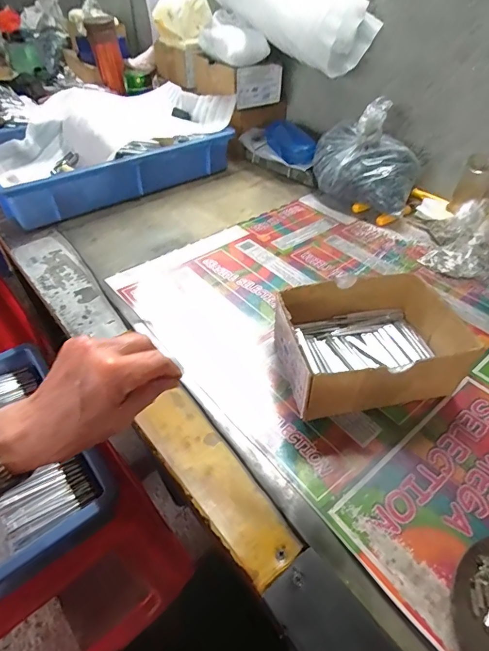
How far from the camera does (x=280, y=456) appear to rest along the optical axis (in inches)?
13.13

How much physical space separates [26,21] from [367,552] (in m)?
1.82

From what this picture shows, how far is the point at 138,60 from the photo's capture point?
2.999 feet

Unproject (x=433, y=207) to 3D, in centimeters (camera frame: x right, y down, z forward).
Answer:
(31.8, -19.9, 64.0)

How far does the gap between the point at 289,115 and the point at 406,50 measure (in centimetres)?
28.9

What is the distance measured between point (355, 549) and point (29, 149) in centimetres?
86.6

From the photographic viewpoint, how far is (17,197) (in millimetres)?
559

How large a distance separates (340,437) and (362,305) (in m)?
0.15

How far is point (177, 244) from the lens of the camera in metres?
0.58

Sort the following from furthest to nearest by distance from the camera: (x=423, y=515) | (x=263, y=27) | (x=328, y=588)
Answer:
(x=263, y=27) > (x=423, y=515) > (x=328, y=588)

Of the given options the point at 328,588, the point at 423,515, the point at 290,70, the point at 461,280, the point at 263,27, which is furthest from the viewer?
the point at 290,70

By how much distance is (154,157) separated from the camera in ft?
2.15

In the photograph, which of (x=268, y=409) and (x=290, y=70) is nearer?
(x=268, y=409)

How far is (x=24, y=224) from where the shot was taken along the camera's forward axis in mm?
591

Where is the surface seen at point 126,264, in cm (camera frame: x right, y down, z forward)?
(-17.1, -8.9, 55.3)

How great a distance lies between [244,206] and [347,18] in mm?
310

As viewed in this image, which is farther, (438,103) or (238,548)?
(438,103)

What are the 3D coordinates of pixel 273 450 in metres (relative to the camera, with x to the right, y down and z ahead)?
(0.026, 0.111, 0.337)

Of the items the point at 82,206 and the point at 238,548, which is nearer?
the point at 238,548

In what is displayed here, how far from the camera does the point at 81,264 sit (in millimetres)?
549

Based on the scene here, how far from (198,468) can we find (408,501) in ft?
0.57

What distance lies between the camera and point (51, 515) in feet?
1.34

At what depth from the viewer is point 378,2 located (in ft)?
1.95
